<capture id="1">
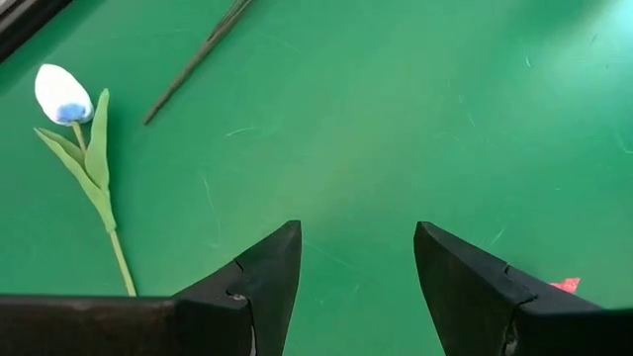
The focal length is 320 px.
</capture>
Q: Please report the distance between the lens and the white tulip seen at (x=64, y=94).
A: 25.4 cm
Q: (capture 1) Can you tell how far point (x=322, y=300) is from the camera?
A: 24.7 cm
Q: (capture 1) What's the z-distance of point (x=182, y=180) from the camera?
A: 25.9 cm
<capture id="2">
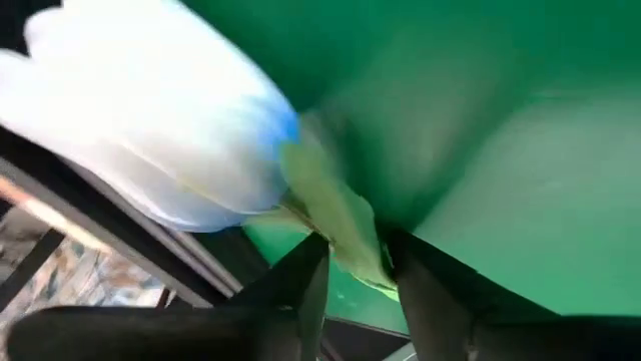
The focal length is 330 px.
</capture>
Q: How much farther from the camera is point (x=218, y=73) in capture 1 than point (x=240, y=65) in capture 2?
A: 19.0 cm
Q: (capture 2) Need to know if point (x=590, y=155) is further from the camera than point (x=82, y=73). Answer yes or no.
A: no
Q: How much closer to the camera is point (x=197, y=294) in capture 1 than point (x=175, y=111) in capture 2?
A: 3.2 cm
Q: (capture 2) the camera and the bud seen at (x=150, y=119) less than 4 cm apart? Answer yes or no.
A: no
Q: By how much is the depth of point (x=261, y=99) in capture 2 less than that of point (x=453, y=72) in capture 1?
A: 19.3 cm
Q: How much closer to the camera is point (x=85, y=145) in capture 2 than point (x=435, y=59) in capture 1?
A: 18.6 cm
